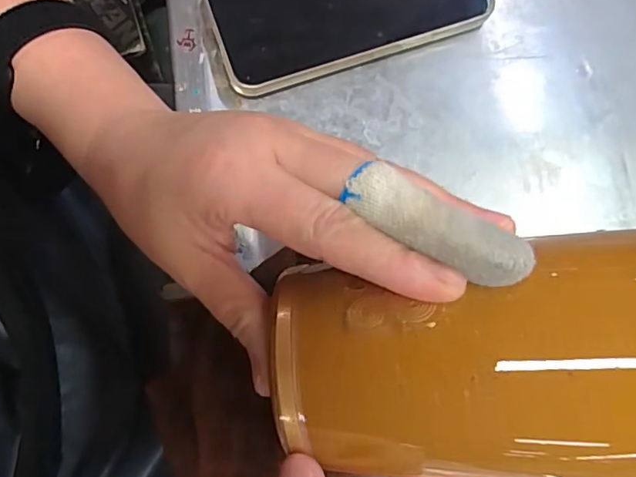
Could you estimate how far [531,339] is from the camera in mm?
179

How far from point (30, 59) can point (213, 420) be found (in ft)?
0.594

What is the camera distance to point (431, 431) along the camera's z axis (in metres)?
0.183

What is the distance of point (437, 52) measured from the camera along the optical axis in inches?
12.49

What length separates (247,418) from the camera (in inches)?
8.86

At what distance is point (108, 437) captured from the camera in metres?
0.303

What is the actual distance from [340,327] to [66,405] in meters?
0.175

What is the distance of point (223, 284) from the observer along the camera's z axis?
19.6 cm

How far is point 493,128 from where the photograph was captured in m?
0.310

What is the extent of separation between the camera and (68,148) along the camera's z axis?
22.5cm

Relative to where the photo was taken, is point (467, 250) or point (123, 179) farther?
point (123, 179)

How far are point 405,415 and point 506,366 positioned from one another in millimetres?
36

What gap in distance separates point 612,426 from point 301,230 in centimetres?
11.1

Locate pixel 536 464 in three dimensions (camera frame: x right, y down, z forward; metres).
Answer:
(0.067, 0.071, 0.180)

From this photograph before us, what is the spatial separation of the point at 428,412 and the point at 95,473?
0.219 m

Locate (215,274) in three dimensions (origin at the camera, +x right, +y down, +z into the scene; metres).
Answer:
(-0.040, 0.014, 0.196)

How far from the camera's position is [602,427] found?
176mm

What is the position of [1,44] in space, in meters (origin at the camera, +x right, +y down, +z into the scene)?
(-0.149, -0.091, 0.226)

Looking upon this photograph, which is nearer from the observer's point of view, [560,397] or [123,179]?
[560,397]

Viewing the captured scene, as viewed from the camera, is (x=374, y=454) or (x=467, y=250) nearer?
(x=467, y=250)

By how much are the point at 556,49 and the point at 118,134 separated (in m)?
0.257
